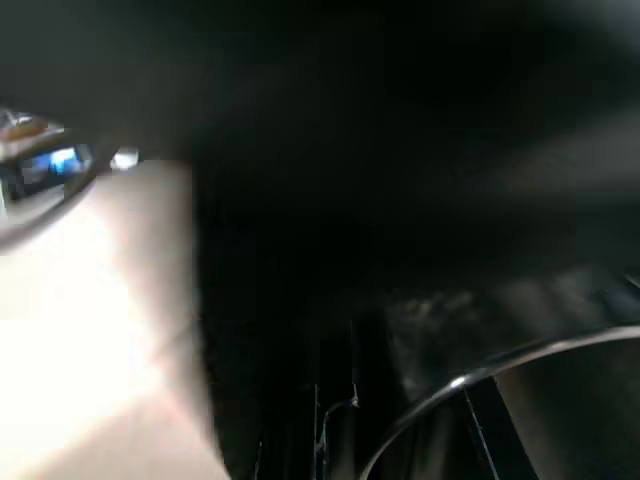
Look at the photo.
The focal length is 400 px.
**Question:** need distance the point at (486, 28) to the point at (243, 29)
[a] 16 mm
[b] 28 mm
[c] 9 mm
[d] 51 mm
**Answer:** [d]

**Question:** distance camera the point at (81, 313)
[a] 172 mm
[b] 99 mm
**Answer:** [b]

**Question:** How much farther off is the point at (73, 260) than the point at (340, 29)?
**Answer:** 23 mm.

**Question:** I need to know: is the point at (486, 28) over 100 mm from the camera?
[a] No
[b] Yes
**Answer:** [a]

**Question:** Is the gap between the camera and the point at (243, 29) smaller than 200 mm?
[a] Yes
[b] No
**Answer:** [a]

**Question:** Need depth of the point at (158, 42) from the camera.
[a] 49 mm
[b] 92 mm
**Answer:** [b]

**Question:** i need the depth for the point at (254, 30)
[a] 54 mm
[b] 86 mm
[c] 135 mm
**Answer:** [b]

